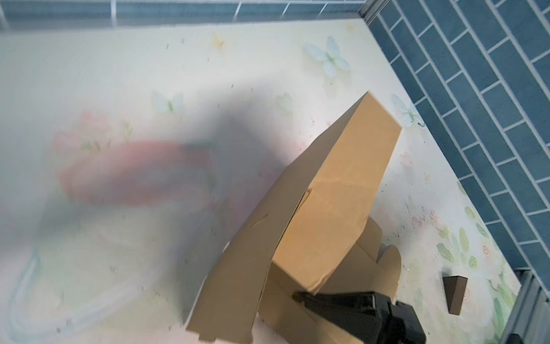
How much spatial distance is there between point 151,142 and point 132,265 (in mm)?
135

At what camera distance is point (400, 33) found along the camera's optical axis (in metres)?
0.718

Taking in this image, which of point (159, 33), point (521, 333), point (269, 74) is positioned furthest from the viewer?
point (521, 333)

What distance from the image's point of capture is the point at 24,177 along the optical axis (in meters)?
0.214

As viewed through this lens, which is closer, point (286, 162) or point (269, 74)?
point (286, 162)

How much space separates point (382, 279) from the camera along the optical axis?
396 millimetres

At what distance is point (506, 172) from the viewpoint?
643mm

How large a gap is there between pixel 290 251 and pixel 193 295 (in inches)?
5.52

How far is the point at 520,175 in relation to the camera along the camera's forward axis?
629mm

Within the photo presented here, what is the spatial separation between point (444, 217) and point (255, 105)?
451 mm

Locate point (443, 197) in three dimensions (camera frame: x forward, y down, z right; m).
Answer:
(0.585, 0.058, 0.359)

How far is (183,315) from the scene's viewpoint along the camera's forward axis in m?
0.234

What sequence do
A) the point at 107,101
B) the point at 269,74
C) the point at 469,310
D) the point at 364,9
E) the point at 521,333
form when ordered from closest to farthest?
1. the point at 107,101
2. the point at 269,74
3. the point at 469,310
4. the point at 521,333
5. the point at 364,9

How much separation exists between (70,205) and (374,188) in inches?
11.01

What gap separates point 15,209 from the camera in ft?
0.658

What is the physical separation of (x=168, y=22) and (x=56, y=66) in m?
0.165

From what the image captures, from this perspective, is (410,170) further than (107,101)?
Yes

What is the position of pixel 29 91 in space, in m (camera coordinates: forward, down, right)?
(0.247, -0.078, -0.256)

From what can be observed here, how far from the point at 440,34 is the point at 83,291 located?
813mm

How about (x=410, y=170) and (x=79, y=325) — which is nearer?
(x=79, y=325)

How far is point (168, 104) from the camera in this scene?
0.326 metres

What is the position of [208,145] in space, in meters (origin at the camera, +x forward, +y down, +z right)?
(0.331, -0.030, -0.089)

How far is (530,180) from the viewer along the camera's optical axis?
62.0 cm
